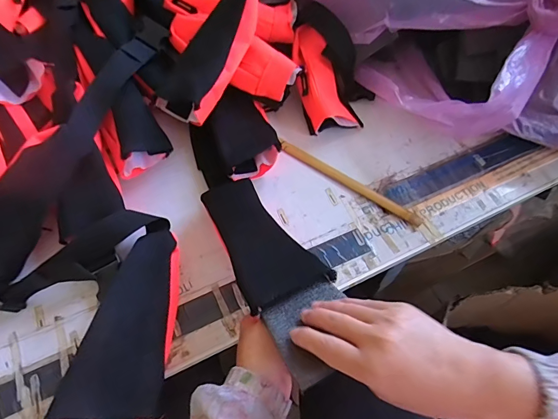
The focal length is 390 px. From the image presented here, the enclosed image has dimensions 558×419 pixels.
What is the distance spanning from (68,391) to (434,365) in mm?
359

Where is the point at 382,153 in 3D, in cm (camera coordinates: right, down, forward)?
(16.6, -9.0, 62.7)

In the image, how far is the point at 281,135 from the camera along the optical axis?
64.8 cm

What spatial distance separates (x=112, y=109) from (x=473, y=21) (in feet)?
1.769

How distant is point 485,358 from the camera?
0.300 m

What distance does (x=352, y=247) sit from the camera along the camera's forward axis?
1.796 feet

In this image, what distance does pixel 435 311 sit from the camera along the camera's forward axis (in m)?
1.236

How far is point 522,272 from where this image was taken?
1521 millimetres

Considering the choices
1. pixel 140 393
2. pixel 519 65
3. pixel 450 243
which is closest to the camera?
pixel 140 393

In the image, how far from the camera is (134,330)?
1.426 feet

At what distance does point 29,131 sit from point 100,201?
158 millimetres

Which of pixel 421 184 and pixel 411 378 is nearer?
pixel 411 378

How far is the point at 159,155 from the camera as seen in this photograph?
579mm

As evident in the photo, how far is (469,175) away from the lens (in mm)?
601

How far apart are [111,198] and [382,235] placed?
14.93 inches

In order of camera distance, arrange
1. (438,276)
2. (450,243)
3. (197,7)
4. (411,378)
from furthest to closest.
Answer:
(438,276)
(450,243)
(197,7)
(411,378)

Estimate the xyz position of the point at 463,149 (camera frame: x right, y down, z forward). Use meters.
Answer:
(0.299, -0.096, 0.629)

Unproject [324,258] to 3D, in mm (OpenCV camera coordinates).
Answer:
(63, 68, 539)

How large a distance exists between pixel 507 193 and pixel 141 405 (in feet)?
1.897

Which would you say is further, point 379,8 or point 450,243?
point 450,243

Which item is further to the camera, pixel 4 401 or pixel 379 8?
pixel 379 8

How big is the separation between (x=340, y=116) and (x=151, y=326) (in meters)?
0.416

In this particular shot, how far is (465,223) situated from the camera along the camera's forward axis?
0.567 m
